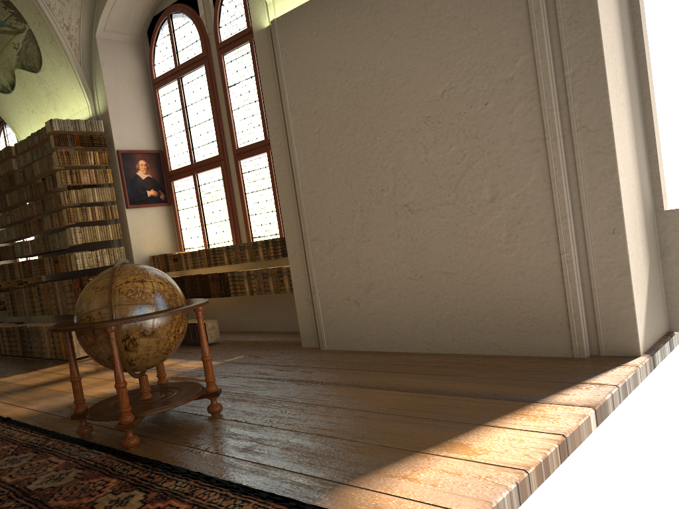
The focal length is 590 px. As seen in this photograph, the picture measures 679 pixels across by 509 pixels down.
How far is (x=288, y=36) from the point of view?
6.83 meters

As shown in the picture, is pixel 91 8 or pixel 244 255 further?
pixel 91 8

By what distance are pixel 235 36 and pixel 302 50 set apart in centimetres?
256

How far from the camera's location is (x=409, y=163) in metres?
5.98

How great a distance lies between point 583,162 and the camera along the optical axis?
194 inches

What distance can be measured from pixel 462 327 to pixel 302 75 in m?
3.39

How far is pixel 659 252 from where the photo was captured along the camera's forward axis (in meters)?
5.47

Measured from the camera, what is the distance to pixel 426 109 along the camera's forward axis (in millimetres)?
5753

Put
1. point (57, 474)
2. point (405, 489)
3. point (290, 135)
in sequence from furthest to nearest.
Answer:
1. point (290, 135)
2. point (57, 474)
3. point (405, 489)

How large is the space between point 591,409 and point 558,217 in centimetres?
182

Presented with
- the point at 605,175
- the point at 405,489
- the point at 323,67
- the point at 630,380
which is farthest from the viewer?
the point at 323,67

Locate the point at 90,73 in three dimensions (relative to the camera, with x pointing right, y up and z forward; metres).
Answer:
(-4.28, 3.32, 10.11)

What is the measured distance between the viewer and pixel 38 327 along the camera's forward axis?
9906mm

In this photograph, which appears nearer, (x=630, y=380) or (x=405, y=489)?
(x=405, y=489)

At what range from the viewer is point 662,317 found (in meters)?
5.42

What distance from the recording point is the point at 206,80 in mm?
9489

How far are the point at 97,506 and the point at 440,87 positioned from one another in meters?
4.48

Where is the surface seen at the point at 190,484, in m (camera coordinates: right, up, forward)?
(-0.89, -1.31, 3.52)

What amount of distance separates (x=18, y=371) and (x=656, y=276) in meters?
8.89

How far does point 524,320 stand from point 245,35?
235 inches

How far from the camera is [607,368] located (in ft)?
15.3

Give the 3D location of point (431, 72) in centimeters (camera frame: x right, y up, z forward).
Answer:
(88, 187, 566)

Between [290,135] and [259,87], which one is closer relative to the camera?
[290,135]
